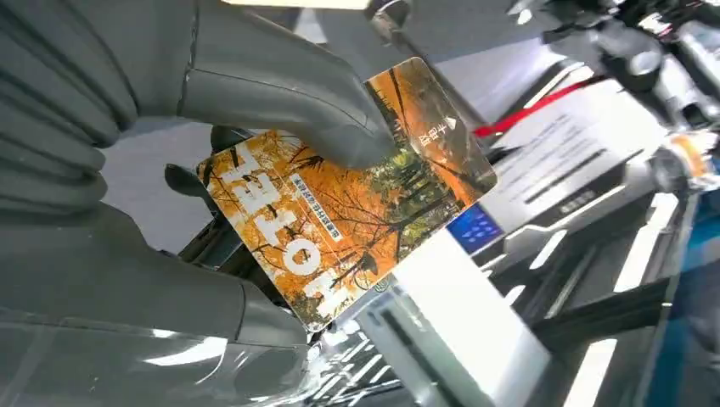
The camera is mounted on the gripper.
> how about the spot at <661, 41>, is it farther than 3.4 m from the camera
No.
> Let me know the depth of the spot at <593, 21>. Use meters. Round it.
1.5 m.
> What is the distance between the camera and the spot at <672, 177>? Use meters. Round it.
4.0 m.
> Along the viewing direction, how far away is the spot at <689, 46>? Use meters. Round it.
1.4 m.
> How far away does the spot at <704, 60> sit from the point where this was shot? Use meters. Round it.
1.4 m.
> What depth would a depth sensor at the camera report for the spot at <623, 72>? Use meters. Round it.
1.6 m.
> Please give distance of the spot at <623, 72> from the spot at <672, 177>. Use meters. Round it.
3.4 m.
